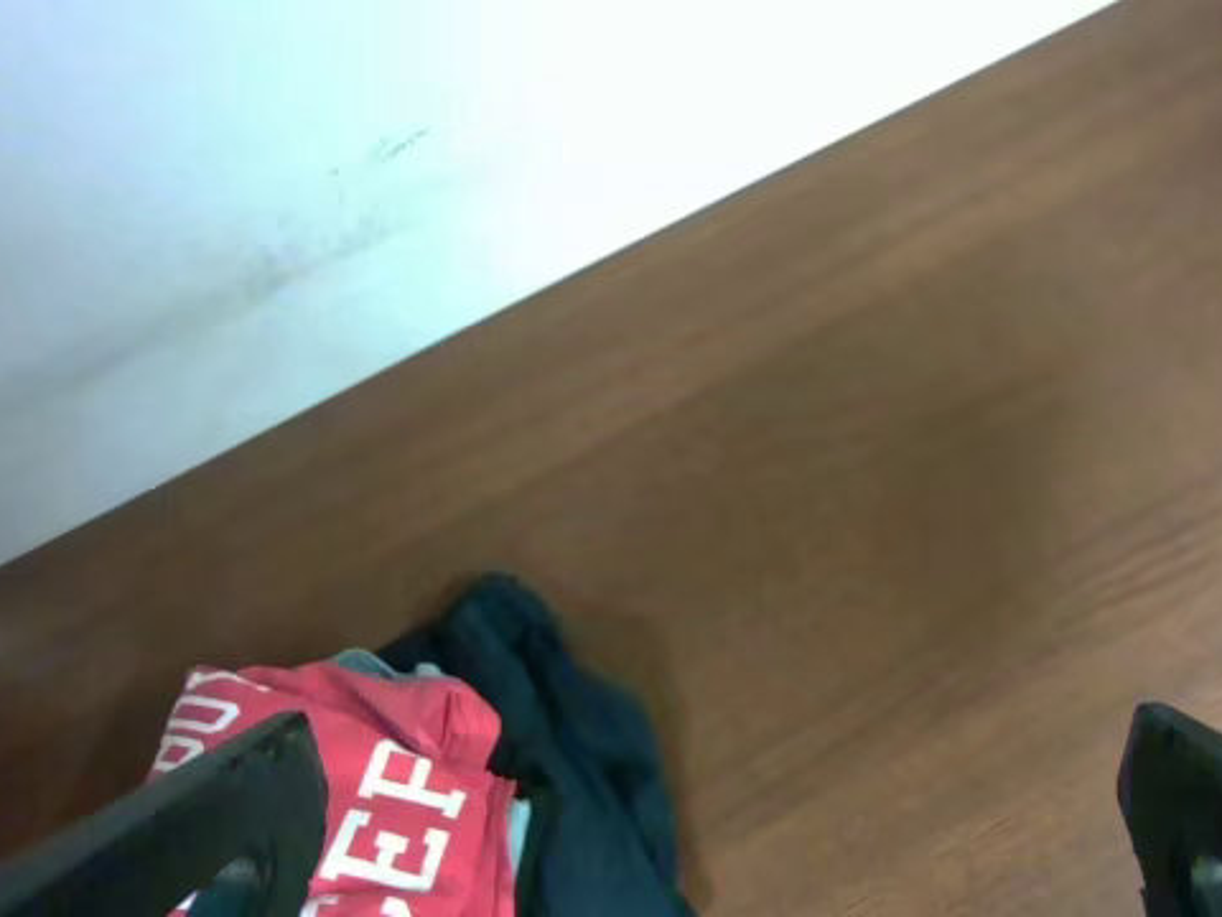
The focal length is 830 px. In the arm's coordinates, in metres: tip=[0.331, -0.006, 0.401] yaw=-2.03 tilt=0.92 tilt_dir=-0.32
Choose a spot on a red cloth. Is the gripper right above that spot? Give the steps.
Red cloth: pixel (406, 734)
Where the gripper would land: (849, 841)
Error right in the image: about -0.229 m
Error up in the image: about 0.048 m
Image right, in the arm's axes = (cos(yaw), sin(yaw)) = (cos(-2.03), sin(-2.03)) = (-0.443, -0.896)
Image up, in the arm's axes = (-sin(yaw), cos(yaw)) = (0.896, -0.443)
Move = error right * image right + error up * image up = -0.229 * (-0.443, -0.896) + 0.048 * (0.896, -0.443) = (0.144, 0.184) m
Target = tip + move = (0.331, -0.006) + (0.144, 0.184) = (0.475, 0.178) m
Length of the move = sqrt(0.144^2 + 0.184^2) = 0.234 m
Lined up (within 0.02 m)? 0.234 >= 0.02, so no
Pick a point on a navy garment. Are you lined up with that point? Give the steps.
Navy garment: pixel (576, 750)
Where the gripper would land: (849, 841)
Error right in the image: about -0.149 m
Error up in the image: about 0.044 m
Image right, in the arm's axes = (cos(yaw), sin(yaw)) = (cos(-2.03), sin(-2.03)) = (-0.443, -0.896)
Image up, in the arm's axes = (-sin(yaw), cos(yaw)) = (0.896, -0.443)
Move = error right * image right + error up * image up = -0.149 * (-0.443, -0.896) + 0.044 * (0.896, -0.443) = (0.105, 0.114) m
Target = tip + move = (0.331, -0.006) + (0.105, 0.114) = (0.436, 0.108) m
Length of the move = sqrt(0.105^2 + 0.114^2) = 0.155 m
Lined up (within 0.02 m)? 0.155 >= 0.02, so no
